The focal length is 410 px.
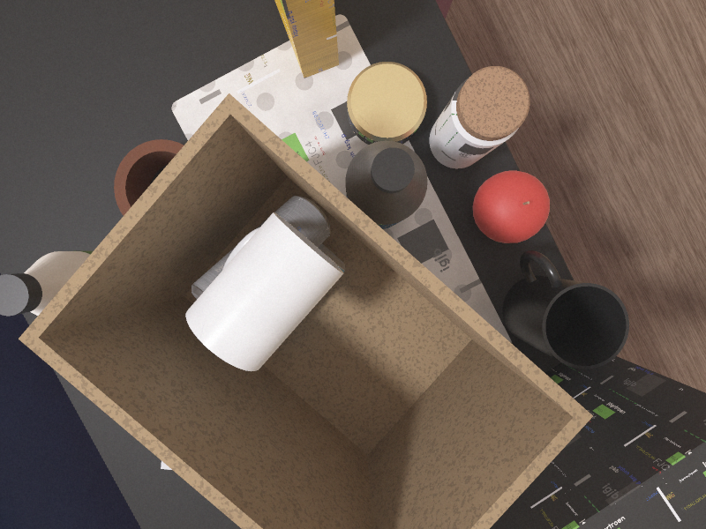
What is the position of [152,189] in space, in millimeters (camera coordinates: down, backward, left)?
(-46, -248, 122)

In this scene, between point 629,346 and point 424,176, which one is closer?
point 424,176

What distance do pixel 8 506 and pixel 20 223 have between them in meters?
0.326

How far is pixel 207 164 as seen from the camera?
27.1cm

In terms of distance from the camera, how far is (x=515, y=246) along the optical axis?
47.0cm

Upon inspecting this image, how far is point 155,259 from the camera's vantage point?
317 mm

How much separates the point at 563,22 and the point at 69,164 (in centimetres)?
83.2

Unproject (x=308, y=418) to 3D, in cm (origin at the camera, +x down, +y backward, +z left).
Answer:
(16.7, -44.1, 4.8)

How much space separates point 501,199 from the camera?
40.2 centimetres

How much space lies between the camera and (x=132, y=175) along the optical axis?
1.404 feet

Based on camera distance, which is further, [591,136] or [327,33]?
[591,136]

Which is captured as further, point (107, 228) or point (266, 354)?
point (107, 228)

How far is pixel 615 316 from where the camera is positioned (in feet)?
1.272

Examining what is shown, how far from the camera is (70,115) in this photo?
18.26 inches

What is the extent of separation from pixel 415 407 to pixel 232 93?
41.3 cm

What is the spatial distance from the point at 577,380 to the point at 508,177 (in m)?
0.224

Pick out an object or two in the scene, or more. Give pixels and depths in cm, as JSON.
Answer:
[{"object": "bottle", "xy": [387, 179], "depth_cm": 28.3}, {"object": "can", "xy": [386, 103], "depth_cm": 42.8}, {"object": "mug", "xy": [572, 319], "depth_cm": 46.3}]

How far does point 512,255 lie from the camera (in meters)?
0.470
